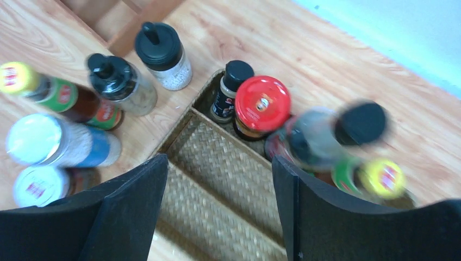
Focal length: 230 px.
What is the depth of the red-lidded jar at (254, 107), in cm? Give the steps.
Physical size ≈ 6.3 cm
Edge pixels: (235, 106), (289, 111)
Size in pixels = √((289 − 235)² + (111 − 106)²) = 54 px
Distance from the camera = focal length × physical size ÷ size in pixels = 230 × 6.3 ÷ 54 = 26.8 cm
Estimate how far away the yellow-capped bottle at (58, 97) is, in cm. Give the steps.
Physical size ≈ 3.8 cm
Edge pixels: (53, 111), (65, 80)
Size in pixels = √((65 − 53)² + (111 − 80)²) = 33 px
Distance from the camera = focal length × physical size ÷ size in pixels = 230 × 3.8 ÷ 33 = 26.5 cm
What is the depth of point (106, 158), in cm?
36.0
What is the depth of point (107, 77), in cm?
29.4
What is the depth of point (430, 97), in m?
0.413
